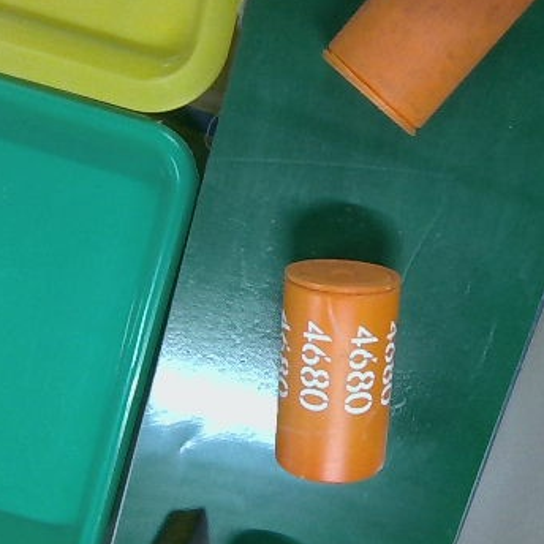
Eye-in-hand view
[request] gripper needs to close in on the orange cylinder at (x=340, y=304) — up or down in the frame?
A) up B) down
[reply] A)
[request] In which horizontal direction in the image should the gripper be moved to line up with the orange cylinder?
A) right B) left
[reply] B)
